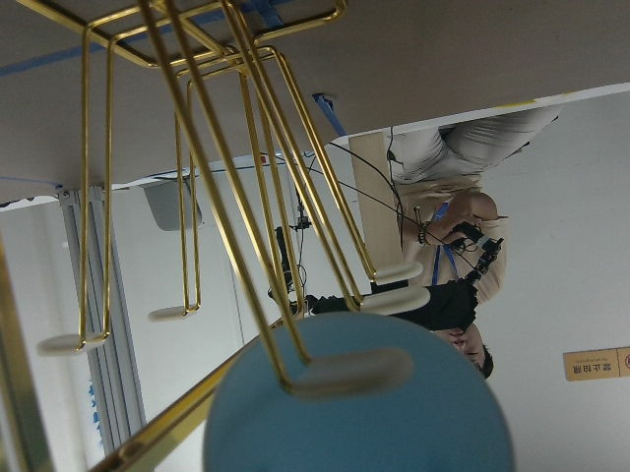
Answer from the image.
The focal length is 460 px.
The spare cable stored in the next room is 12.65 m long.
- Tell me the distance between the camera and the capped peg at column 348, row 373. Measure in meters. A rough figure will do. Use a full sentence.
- The camera is 0.11 m from the capped peg at column 348, row 373.
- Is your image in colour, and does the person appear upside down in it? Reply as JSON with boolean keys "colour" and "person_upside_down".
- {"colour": true, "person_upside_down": true}
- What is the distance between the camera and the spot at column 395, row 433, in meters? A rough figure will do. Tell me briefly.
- Depth: 0.13 m.
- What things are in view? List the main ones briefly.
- Gold wire rack with pale end caps, round blue object, person, cables, blue tape, grey bin, metal post, orange sign
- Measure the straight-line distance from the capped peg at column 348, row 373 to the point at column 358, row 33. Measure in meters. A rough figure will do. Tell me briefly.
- About 0.25 m, straight-line.
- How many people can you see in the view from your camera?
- You can see one person.
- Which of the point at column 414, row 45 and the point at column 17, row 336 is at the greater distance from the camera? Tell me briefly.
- The point at column 414, row 45 is further away.
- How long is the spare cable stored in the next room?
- 12.65 m
